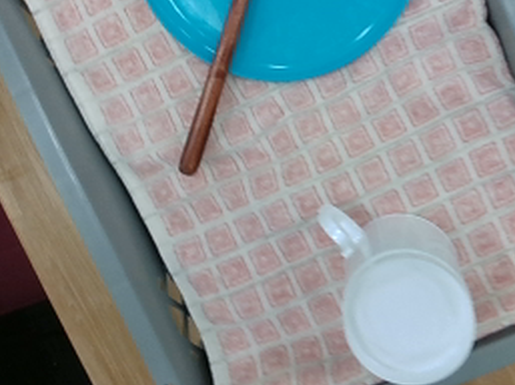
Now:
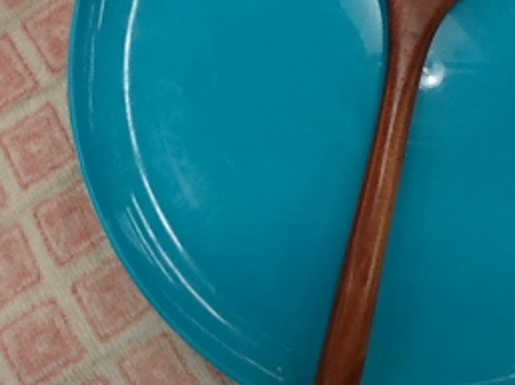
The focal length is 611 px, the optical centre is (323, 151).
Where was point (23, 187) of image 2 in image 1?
out of view
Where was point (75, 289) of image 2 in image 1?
[125, 10]
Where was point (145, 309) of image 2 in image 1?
[154, 21]
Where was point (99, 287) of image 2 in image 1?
[135, 10]
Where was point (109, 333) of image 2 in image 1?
[138, 30]
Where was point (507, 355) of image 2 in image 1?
[295, 52]
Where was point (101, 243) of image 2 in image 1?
out of view
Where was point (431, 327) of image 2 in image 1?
[267, 39]
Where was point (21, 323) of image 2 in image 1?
[103, 21]
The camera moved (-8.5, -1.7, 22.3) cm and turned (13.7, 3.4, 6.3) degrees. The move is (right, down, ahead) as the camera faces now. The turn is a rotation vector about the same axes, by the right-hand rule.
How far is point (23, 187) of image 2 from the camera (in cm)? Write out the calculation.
Same point in image 1: out of view, so can't triangulate
Estimated depth ≈ 16.5 cm
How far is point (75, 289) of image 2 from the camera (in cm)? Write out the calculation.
Same point in image 1: (125, 10)
Lens distortion: small
With the camera's turn undone = (125, 10) rotated by (-13.7, -3.4, -6.3) degrees = (82, 181)
Disparity in y = 181 - 289 = -108 px
Pixels from centre = 181 - 151 = 30 px
Depth = (focal length · move down - pixels from centre · move ahead) / disparity = (611 · (-1.7) - 30 · 22.3) / (-108) = (-1038.7 - 669) / (-108) = -1707.7 / (-108) = 15.8 cm
